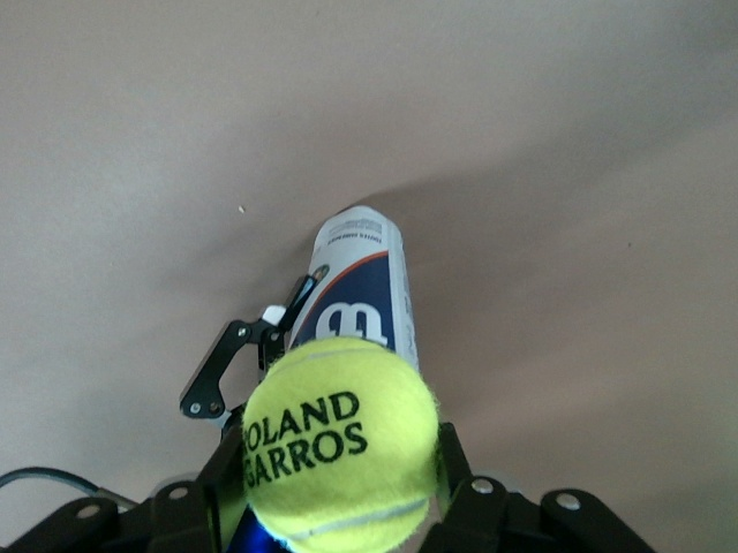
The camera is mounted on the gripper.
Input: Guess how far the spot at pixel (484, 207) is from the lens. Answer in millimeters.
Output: It's 371 mm away.
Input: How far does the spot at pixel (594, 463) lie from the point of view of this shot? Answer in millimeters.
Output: Maybe 501 mm.
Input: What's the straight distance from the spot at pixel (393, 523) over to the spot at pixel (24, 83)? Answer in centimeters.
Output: Close to 42.0 cm.
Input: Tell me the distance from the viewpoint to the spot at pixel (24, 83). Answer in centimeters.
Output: 34.8 cm or so.
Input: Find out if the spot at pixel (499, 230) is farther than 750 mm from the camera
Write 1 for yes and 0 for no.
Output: 0
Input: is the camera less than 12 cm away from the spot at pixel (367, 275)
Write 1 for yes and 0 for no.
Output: 0
